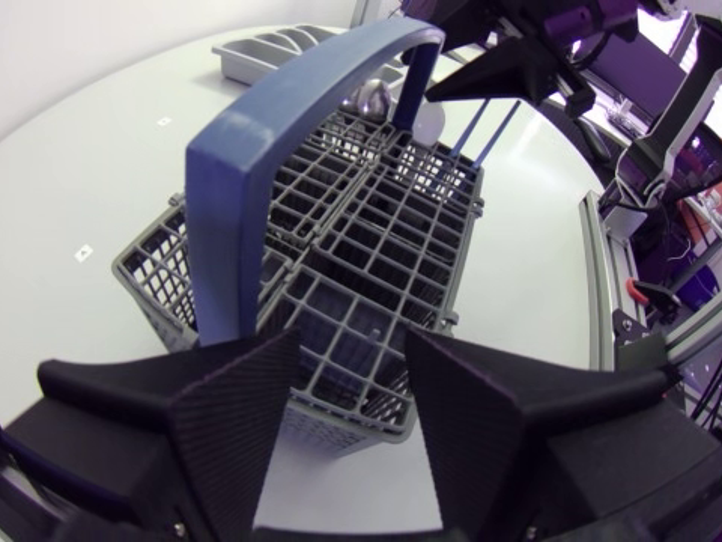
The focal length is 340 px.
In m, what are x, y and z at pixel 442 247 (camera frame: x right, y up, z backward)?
(0.045, 0.012, -0.183)

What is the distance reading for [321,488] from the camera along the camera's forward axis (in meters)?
0.20

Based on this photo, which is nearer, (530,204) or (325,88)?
(325,88)

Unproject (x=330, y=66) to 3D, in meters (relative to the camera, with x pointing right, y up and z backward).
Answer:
(-0.008, 0.052, -0.075)

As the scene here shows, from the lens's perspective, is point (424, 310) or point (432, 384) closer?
point (432, 384)

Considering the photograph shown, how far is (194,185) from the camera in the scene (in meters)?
0.06

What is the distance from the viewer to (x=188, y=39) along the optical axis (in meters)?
0.58

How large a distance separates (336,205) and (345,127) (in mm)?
86

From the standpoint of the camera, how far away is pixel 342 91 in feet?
0.25

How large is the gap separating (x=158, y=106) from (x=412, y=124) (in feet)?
1.32

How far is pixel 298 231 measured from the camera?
164 millimetres

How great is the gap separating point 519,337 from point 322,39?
2.250 ft

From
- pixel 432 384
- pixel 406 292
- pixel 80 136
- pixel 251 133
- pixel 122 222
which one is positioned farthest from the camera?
pixel 80 136

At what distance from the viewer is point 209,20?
592 millimetres

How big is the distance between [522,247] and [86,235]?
49.5cm

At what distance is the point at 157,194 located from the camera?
12.03 inches

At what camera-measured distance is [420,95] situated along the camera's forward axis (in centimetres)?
22.1

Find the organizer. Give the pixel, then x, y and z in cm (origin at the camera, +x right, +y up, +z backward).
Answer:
(271, 54), at (-15.5, 37.1, -49.0)
